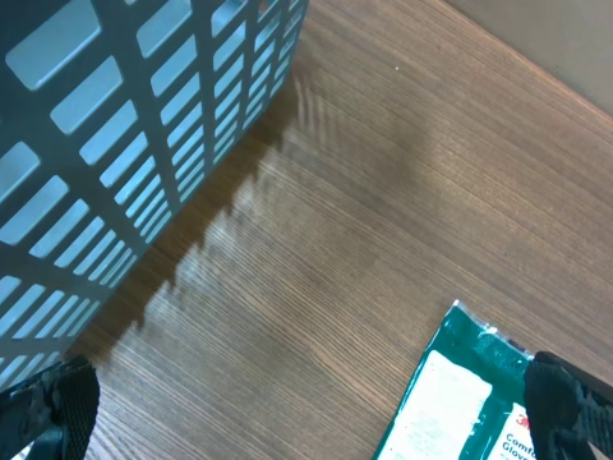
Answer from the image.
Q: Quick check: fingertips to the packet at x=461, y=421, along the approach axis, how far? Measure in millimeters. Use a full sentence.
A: Ignoring sideways offset, the packet is ahead of the fingertips along the tool axis by 151 millimeters.
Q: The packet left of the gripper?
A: No
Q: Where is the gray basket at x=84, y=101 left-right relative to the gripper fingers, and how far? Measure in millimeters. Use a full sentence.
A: Relative to the jaws, the side-to-side position of the gray basket is 69 millimeters to the left.
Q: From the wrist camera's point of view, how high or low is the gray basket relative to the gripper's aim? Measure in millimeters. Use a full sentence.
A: In the gripper frame, the vertical correction needed to align with the gray basket is 53 millimeters up.
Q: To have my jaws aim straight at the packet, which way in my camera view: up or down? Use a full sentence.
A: Judging by the wrist camera, the tool tip reaches alignment with the packet by moving down.
